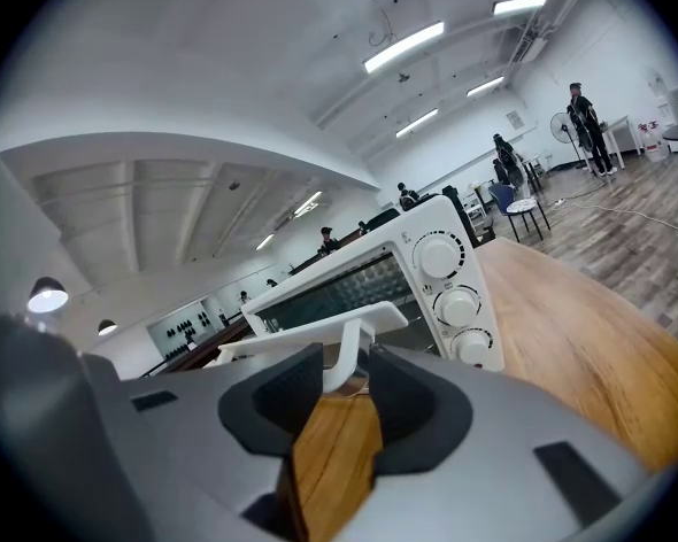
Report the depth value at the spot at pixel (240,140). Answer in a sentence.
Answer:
From where the picture was taken, the spot at pixel (240,140) is about 1.03 m away.
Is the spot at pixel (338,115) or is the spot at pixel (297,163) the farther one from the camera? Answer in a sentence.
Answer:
Between the spot at pixel (338,115) and the spot at pixel (297,163), the greater distance from the camera belongs to the spot at pixel (338,115).
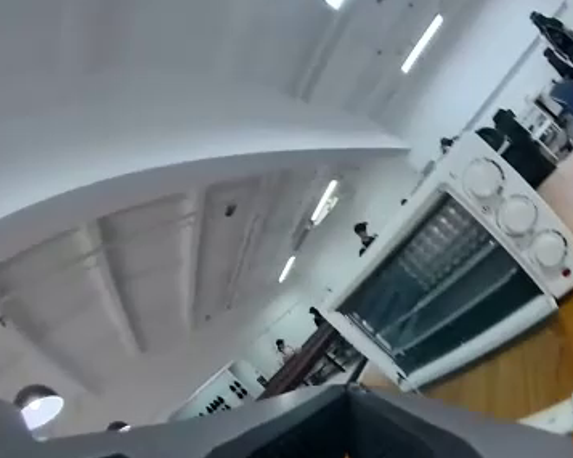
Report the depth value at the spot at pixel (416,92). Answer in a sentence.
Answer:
From where the picture was taken, the spot at pixel (416,92) is about 4.23 m away.
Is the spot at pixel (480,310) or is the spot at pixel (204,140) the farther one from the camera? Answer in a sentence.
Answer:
Between the spot at pixel (480,310) and the spot at pixel (204,140), the greater distance from the camera belongs to the spot at pixel (204,140).
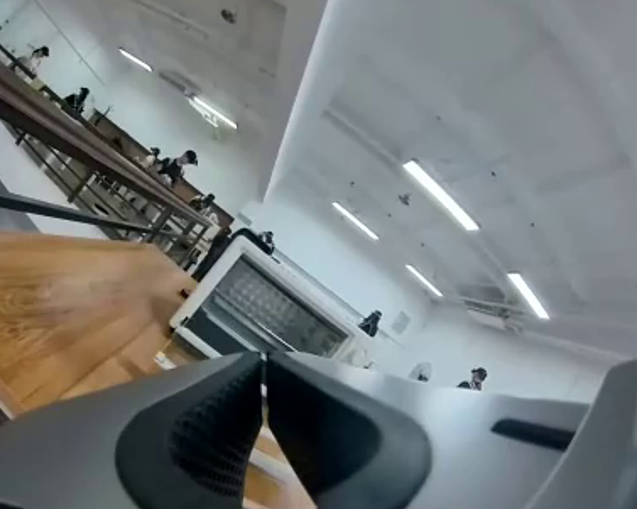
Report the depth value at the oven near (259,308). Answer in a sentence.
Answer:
From where the picture was taken, the oven near (259,308) is about 0.54 m away.
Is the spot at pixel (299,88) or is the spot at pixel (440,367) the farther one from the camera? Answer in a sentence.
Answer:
Between the spot at pixel (299,88) and the spot at pixel (440,367), the greater distance from the camera belongs to the spot at pixel (440,367).
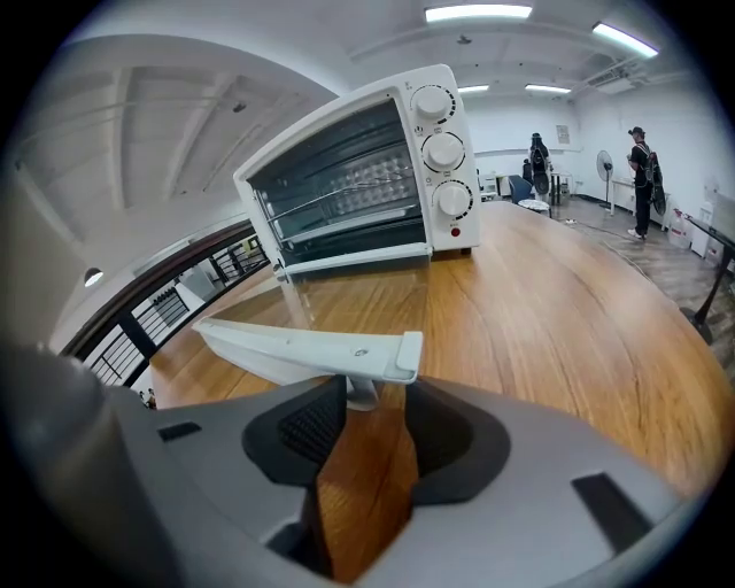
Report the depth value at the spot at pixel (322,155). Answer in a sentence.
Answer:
From where the picture was taken, the spot at pixel (322,155) is about 0.28 m away.
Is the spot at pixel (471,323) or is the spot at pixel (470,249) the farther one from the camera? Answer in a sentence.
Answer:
Between the spot at pixel (471,323) and the spot at pixel (470,249), the greater distance from the camera belongs to the spot at pixel (470,249).
